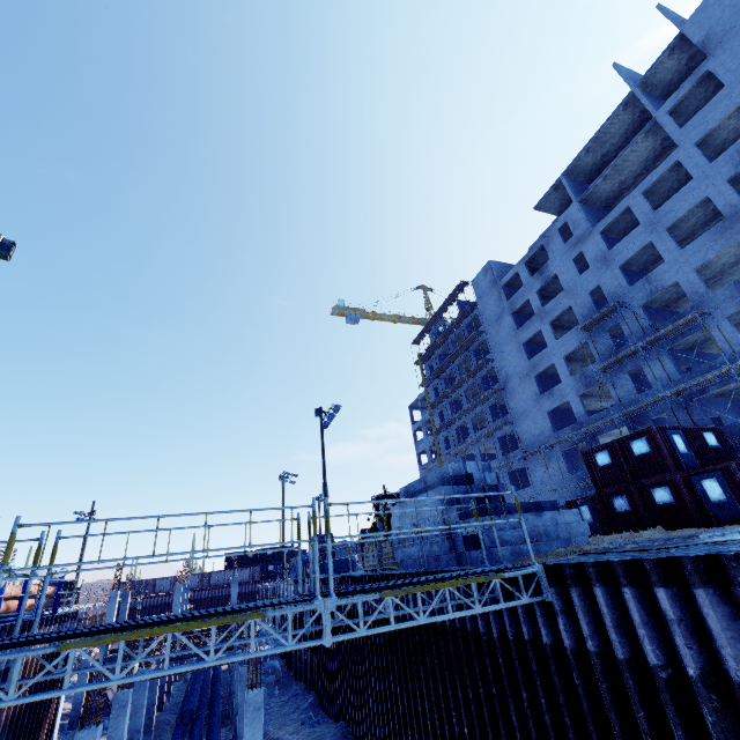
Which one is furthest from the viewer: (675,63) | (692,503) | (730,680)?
(675,63)

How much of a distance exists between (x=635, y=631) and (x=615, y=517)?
2001cm

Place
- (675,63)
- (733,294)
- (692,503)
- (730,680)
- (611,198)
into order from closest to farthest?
(730,680) → (692,503) → (733,294) → (675,63) → (611,198)

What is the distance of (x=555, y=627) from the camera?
6.58 meters

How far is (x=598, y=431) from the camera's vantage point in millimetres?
31516

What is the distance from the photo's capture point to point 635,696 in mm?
5137

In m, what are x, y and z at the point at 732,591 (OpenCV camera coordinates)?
(4.25, 2.59, 4.34)

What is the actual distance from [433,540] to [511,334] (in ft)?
114

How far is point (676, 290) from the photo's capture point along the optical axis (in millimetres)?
28531

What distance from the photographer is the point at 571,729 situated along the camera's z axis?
602 centimetres

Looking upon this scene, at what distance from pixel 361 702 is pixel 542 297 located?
39.1m

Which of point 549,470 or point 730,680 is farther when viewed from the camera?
point 549,470

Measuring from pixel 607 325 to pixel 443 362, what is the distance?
23.3 meters

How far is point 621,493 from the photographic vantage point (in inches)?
842

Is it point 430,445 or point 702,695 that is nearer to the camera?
point 702,695

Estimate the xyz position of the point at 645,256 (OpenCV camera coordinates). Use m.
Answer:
(22.85, -9.44, 30.66)

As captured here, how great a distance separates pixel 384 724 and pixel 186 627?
12.4 m

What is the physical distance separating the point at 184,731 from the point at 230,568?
48.0m

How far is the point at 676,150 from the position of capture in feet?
88.6

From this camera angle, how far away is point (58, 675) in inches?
203

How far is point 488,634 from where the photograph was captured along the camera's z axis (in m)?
8.12

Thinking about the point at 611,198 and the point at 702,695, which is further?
the point at 611,198

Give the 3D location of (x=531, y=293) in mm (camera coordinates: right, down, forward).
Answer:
(17301, -8248, 39688)
